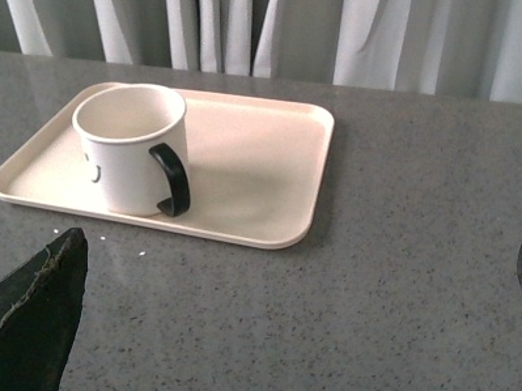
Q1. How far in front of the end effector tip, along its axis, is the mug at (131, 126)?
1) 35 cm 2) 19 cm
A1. 1

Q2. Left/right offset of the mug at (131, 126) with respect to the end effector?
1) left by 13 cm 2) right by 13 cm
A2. 1

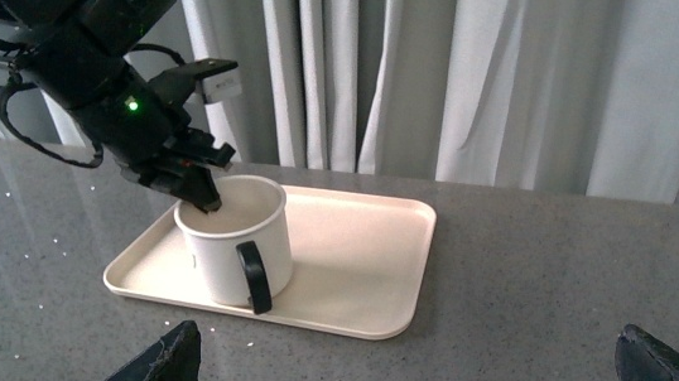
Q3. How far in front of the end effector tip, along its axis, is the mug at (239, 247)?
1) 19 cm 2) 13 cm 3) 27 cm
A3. 3

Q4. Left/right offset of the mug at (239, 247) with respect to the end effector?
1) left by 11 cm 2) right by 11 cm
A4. 1

